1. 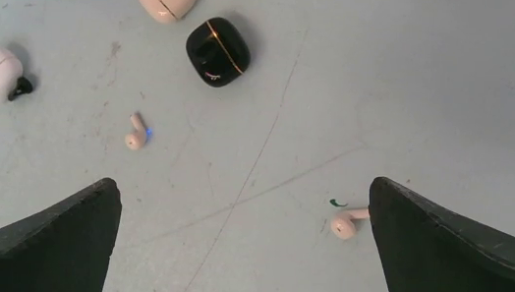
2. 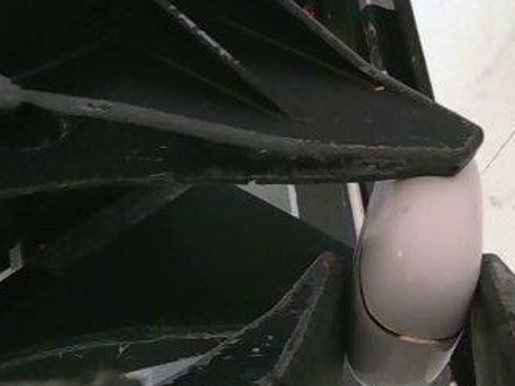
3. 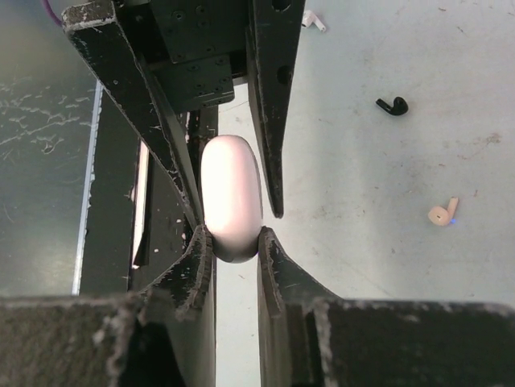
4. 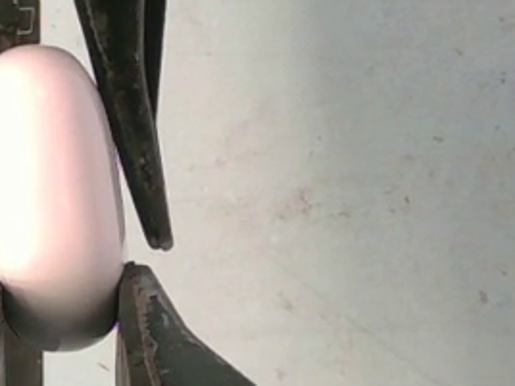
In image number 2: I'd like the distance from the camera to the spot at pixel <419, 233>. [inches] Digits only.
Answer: 4.8
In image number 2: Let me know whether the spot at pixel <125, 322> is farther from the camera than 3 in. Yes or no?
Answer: yes
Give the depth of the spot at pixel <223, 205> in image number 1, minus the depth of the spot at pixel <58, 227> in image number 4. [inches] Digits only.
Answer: 8.1
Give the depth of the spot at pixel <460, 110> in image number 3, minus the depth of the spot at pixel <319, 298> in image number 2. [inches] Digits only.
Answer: 9.0
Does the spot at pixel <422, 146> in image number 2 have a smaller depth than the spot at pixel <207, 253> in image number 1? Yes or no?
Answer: yes
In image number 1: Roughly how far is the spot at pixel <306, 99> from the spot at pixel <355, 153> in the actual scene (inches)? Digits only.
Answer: 2.2
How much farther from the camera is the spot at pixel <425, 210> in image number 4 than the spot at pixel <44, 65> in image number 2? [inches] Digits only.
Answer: 7.6
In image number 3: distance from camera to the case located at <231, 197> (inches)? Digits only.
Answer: 5.2
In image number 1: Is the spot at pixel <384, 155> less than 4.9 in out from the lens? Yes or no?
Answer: no
